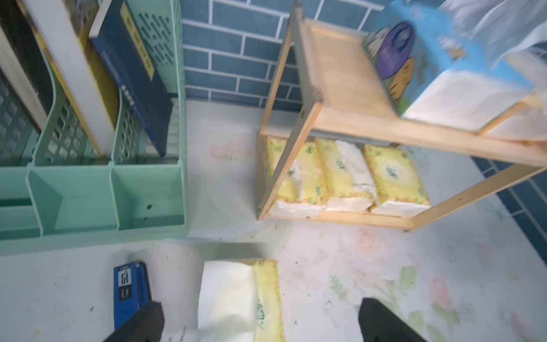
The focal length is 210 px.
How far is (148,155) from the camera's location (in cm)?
35.7

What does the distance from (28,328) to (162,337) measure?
149mm

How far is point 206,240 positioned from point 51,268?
7.67 inches

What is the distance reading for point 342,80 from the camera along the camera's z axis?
0.235 m

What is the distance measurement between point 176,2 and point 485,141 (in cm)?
43.4

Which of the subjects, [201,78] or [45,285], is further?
[201,78]

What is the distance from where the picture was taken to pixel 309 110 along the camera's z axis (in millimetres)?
186

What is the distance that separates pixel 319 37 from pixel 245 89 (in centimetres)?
25.8

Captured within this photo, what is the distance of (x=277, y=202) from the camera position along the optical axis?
311 mm

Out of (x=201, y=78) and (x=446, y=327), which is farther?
(x=201, y=78)

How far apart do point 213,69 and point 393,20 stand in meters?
0.334

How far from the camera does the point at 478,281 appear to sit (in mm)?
423

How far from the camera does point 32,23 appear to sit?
18.4 centimetres

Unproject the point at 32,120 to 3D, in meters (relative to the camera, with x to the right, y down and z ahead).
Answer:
(-0.360, -0.072, 0.294)

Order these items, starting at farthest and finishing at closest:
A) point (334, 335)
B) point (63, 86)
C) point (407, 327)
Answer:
point (334, 335) → point (63, 86) → point (407, 327)

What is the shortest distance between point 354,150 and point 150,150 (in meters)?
0.378

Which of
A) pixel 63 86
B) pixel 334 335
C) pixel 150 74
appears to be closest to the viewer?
pixel 63 86

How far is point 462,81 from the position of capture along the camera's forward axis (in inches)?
7.60

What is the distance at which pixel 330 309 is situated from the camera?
1.028 ft

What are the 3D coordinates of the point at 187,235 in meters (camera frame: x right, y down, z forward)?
(-0.133, 0.094, 0.309)

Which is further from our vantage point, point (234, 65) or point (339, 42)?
point (234, 65)

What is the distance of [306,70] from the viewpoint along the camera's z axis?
0.669 feet

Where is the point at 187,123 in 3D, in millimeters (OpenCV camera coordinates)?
(-179, -89, 425)
